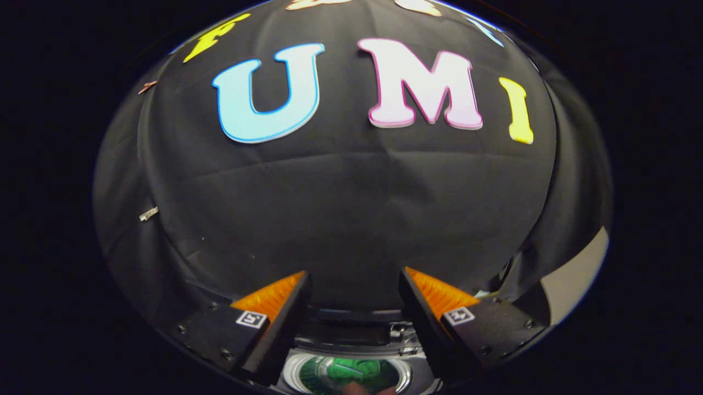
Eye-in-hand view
Question: What depth would a depth sensor at the camera report for the surface at (483,259)?
[A] 63.3 cm
[B] 123.5 cm
Answer: A

Question: Camera-wise, the small square white fiducial marker seen at (251,318) or the surface at (322,277), which is closer?
[A] the small square white fiducial marker seen at (251,318)
[B] the surface at (322,277)
Answer: A

Question: Work out how far the surface at (497,173) is from the camera's viewpoint.
[A] 27.8 cm
[B] 45.9 cm
Answer: B

Question: Is the surface at (370,177) in excess of 20 cm from the lens?
[A] Yes
[B] No
Answer: A

Question: Roughly how far is the surface at (483,259) from the small square white fiducial marker seen at (251,318) in the actual scene?
[A] 87.7 cm
[B] 61.7 cm
Answer: A

Question: What's the range from the camera to the surface at (357,166)?
[A] 42.5 cm
[B] 29.7 cm
Answer: A

Question: Estimate how far the surface at (208,238) lies from the surface at (322,277) in the physical scene.
[A] 11.7 cm
[B] 23.1 cm
[C] 45.7 cm
Answer: C

